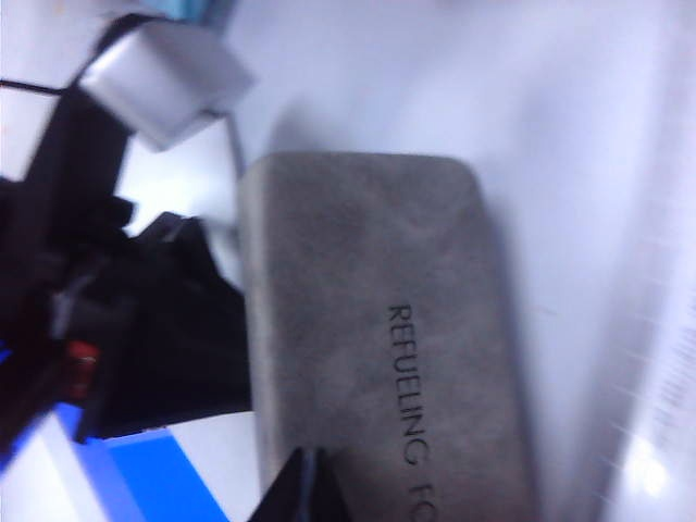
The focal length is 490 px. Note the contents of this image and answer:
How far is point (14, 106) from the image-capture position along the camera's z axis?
1.356 feet

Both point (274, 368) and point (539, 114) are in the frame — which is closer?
point (274, 368)

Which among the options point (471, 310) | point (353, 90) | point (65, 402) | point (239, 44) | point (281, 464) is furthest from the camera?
point (239, 44)

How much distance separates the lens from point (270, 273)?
0.352ft

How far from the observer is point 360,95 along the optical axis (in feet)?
0.63

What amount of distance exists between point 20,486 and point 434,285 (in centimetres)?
45.6

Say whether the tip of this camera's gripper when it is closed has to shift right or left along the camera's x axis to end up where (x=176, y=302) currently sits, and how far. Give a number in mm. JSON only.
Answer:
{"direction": "left", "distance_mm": 49}

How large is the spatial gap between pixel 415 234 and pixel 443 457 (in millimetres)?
54

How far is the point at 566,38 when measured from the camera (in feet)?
0.48

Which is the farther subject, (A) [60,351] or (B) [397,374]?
(A) [60,351]

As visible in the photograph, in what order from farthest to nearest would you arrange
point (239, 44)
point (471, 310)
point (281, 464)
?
point (239, 44) → point (471, 310) → point (281, 464)

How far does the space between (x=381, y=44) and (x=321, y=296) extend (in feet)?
0.39

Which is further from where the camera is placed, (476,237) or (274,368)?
(476,237)

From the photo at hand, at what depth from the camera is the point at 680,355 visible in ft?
0.41

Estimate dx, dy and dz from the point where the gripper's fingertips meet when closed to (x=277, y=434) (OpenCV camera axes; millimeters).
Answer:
(-7, -2, 5)

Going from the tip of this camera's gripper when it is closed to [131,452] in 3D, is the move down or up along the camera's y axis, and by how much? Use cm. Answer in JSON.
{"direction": "down", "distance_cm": 8.8}

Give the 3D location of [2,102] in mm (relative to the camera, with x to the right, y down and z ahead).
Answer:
(-307, -137, 431)

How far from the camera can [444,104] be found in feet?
0.56

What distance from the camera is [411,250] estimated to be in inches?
4.77

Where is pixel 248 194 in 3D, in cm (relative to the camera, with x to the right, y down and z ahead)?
(-2.4, -1.5, 11.4)

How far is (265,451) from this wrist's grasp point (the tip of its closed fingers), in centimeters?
1.1

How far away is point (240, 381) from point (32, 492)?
34.4 cm

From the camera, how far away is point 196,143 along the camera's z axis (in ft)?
0.84

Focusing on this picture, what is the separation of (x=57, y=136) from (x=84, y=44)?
24.6 cm

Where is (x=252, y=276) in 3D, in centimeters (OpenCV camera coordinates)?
(-2.3, 0.4, 11.0)

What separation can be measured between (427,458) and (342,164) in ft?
0.23

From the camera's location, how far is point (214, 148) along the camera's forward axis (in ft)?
0.81
